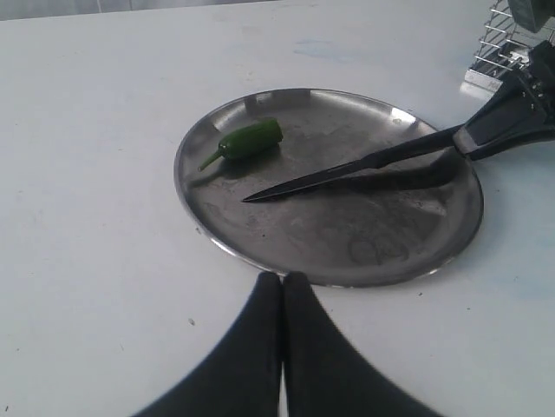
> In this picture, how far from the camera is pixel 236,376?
7.0 cm
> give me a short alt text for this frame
Green pepper and black gripper on metal plate
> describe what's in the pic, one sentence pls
A round grey metal plate sits on a white table with a green pepper on it, while a long black pointed gripper finger reaches in from the right and another dark pointed tip shows at the bottom.
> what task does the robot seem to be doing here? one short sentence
A robot arm seems to be reaching over a metal plate to pick up or place a green pepper.
